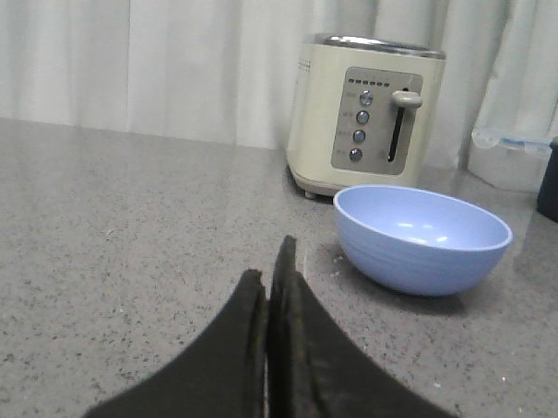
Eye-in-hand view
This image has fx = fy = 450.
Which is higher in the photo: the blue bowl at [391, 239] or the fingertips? the blue bowl at [391, 239]
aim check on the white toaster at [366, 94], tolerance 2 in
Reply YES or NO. NO
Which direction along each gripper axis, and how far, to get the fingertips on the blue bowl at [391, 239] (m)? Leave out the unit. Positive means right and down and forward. 0.080, 0.059, 0.179
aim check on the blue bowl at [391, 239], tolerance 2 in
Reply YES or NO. NO
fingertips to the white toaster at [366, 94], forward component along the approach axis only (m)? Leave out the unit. 0.389
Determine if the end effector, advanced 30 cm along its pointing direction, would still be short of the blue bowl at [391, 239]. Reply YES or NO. NO
